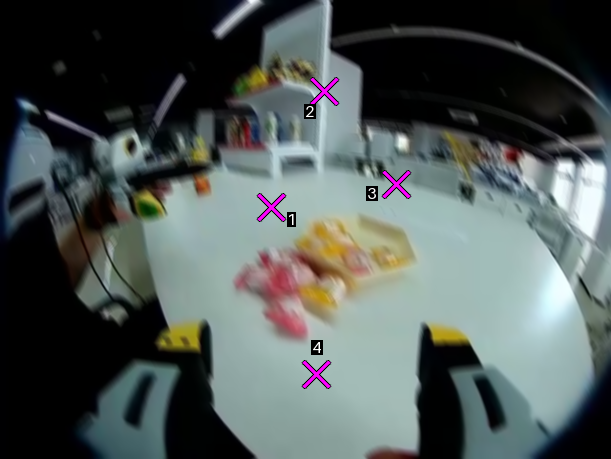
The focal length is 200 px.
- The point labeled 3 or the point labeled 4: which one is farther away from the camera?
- The point labeled 3.
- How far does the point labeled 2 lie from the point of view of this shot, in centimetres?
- 103.4 cm.
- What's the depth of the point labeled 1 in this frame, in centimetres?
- 57.3 cm.
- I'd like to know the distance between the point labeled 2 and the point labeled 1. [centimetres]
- 93.6 cm.
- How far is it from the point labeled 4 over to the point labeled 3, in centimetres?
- 105.4 cm.
